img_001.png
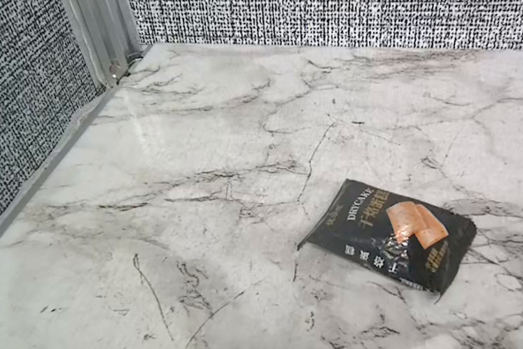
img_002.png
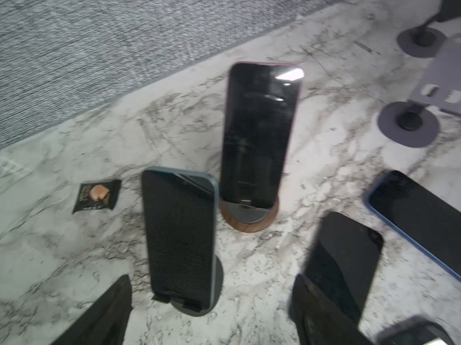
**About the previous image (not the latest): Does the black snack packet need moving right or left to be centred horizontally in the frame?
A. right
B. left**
B

